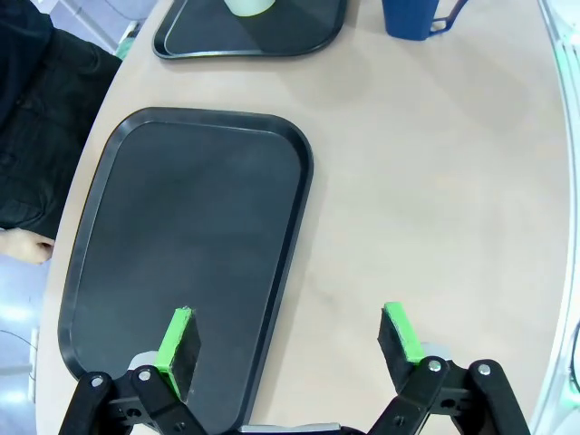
Input: Given the surface at (84, 415) and the mug at (412, 17), return the one farther from the camera.
Output: the mug at (412, 17)
Input: Order the surface at (276, 21) and the surface at (387, 246) by distance to the camera: which is closest?
Output: the surface at (387, 246)
Input: Which one's further back, the surface at (109, 92) or the surface at (341, 14)?
Output: the surface at (109, 92)
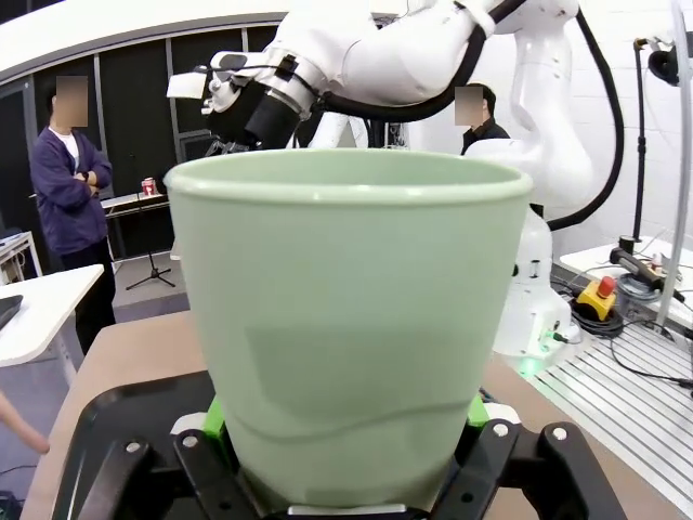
Input: Given the surface at (646, 284) and the surface at (164, 298), return the one farther from the camera.
Output: the surface at (164, 298)
Input: Order the surface at (582, 44) and the surface at (53, 312) by distance to the camera: which is closest?
Output: the surface at (53, 312)
Input: Which one's further back, the surface at (597, 501) or the surface at (593, 96)?
Output: the surface at (593, 96)
